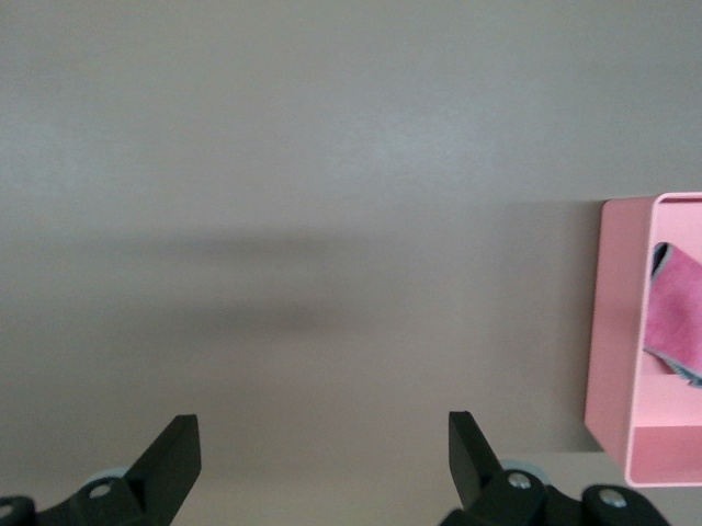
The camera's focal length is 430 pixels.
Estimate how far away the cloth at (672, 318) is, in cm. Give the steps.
Actual span ≈ 15.6 cm
Opposite edges: (672, 244), (672, 368)
Span in the image = 368 - 244 = 124 px
Distance = focal length × actual span / span in the image = 430 × 15.6 / 124 = 54.1 cm
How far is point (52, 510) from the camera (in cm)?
10.5
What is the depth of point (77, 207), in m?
0.49
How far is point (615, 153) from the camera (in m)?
0.49
